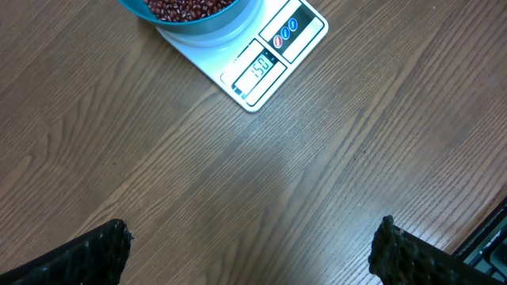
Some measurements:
- How far is the blue bowl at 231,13 laterally from where the fingertips are?
- left: 2.4 centimetres
- How far is the white scale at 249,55 laterally from where the fingertips are?
- left: 0.7 centimetres
- How far is the display at 259,67 laterally from where the fingertips are?
- right: 0.6 centimetres
- how far in front of the tool tip is the white scale, along the approach
- 26.6 centimetres
